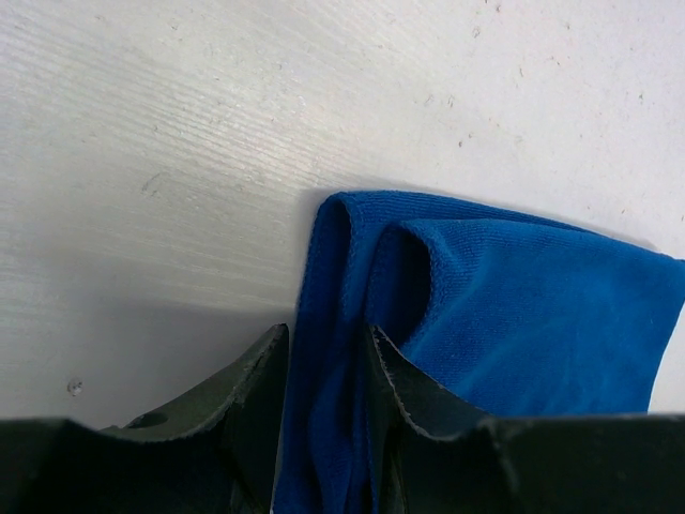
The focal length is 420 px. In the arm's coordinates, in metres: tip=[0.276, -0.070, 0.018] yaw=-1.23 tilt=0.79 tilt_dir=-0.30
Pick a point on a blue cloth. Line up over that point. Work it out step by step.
Blue cloth: pixel (531, 315)
Where the gripper would land: (316, 322)
Offset right in the image: about 0.126 m
Offset up in the image: about -0.021 m
Image right, in the arm's axes = (cos(yaw), sin(yaw)) = (cos(-1.23), sin(-1.23)) = (0.334, -0.942)
Image up, in the arm's axes = (-sin(yaw), cos(yaw)) = (0.942, 0.334)
Move = offset right * image right + offset up * image up = 0.126 * (0.334, -0.942) + (-0.021) * (0.942, 0.334) = (0.022, -0.126) m
Target = tip + move = (0.276, -0.070) + (0.022, -0.126) = (0.298, -0.196) m
Length of the move = sqrt(0.022^2 + (-0.126)^2) = 0.128 m
Lined up to begin with (within 0.02 m)? 0.128 >= 0.02, so no
